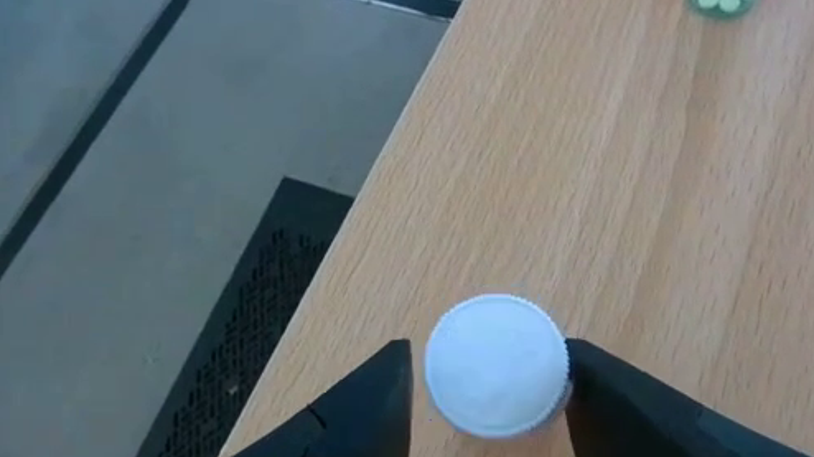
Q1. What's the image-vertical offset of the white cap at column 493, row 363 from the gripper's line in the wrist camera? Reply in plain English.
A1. Target offset 0.009 m up.

